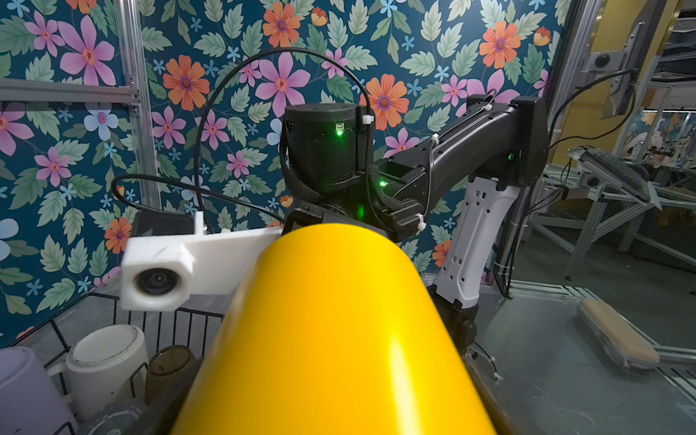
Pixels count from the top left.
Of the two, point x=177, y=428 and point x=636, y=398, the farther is point x=636, y=398.
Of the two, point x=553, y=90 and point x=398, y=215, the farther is point x=553, y=90.
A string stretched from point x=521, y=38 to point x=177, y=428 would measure eighty-four centimetres.
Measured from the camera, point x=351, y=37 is sixty-five centimetres away.
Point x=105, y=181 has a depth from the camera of sixty-four centimetres.
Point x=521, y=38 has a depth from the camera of sixty-four centimetres.
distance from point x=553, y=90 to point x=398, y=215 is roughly sixty-five centimetres
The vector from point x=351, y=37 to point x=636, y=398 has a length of eighty-eight centimetres.
